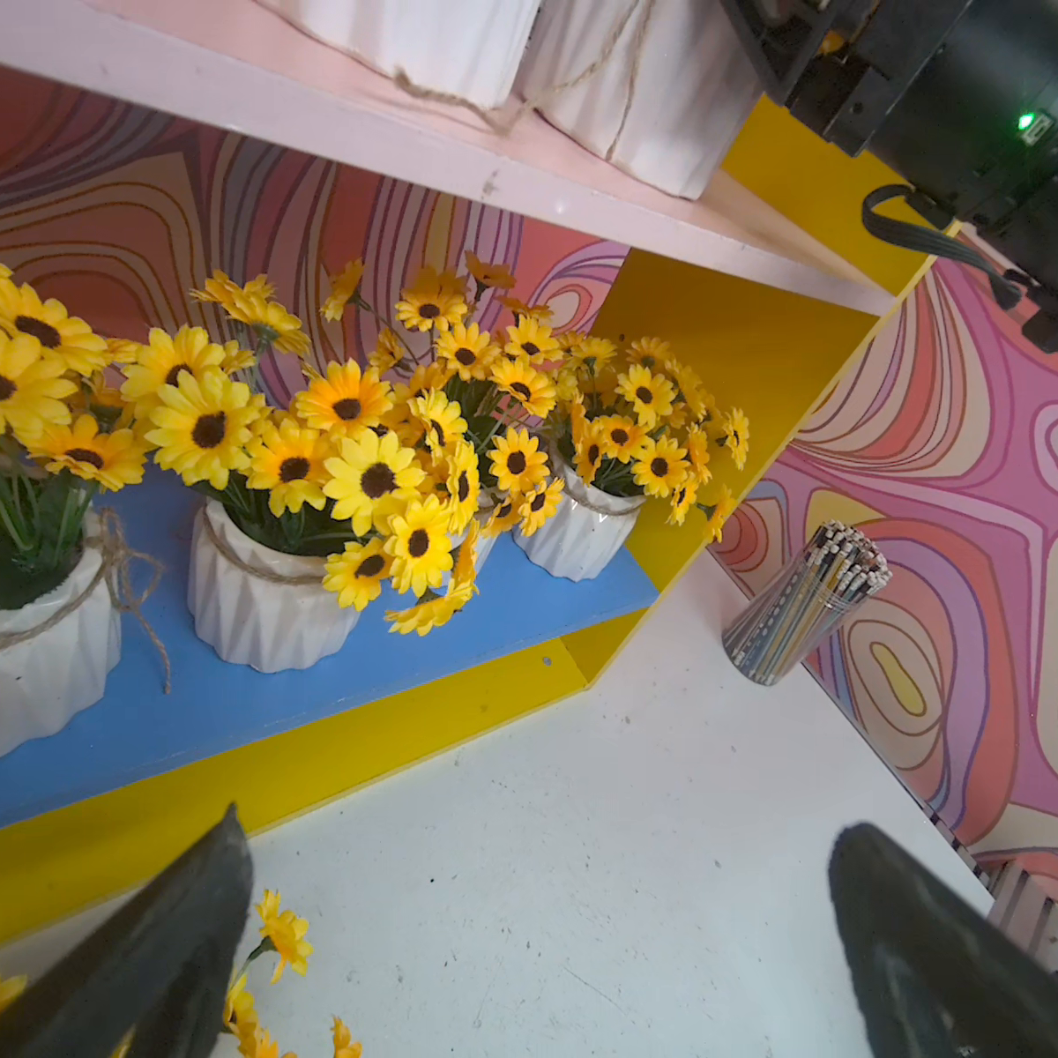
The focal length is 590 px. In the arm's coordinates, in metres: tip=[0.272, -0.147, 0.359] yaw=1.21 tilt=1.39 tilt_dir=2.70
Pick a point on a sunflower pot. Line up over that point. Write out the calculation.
Sunflower pot: pixel (271, 622)
Where the gripper would land: below the image
Gap right in the image ≈ -0.069 m
Gap up in the image ≈ 0.152 m
Image right, in the arm's axes = (cos(yaw), sin(yaw)) = (cos(1.21), sin(1.21)) = (0.353, 0.936)
Image up, in the arm's axes = (-sin(yaw), cos(yaw)) = (-0.936, 0.353)
Move = gap right · image right + gap up · image up = -0.069 · (0.353, 0.936) + 0.152 · (-0.936, 0.353) = (-0.167, -0.011) m
Target = tip + move = (0.272, -0.147) + (-0.167, -0.011) = (0.105, -0.158) m
Length of the move = √((-0.167)² + (-0.011)²) = 0.167 m
Lined up to begin with (within 0.02 m)? 0.167 ≥ 0.02, so no
